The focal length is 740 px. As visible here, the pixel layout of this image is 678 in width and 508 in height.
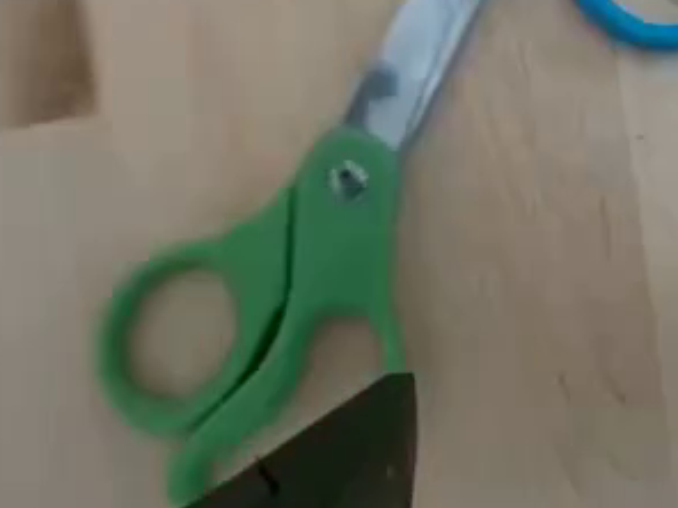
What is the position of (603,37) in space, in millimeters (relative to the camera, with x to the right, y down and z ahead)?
(46, -38, 125)

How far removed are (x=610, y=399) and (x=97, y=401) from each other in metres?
0.096

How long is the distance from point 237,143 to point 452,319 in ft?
0.165

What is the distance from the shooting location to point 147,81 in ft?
0.473

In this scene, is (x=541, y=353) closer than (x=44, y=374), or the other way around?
(x=541, y=353)

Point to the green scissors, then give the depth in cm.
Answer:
(278, 289), 13.6 cm

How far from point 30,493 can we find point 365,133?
94mm

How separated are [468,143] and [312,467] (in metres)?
0.074

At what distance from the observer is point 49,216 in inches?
5.90

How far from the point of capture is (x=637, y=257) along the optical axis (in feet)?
0.410

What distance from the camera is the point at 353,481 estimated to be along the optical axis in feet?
0.240

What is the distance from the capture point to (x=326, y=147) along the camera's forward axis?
0.432 feet

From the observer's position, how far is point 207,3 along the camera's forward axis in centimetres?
14.1

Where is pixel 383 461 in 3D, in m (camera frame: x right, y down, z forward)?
(0.005, 0.024, 0.084)

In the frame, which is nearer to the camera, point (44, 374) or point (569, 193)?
point (569, 193)

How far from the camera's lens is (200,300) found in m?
0.144

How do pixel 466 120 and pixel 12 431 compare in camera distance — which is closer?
pixel 466 120

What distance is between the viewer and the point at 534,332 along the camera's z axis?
5.11 inches
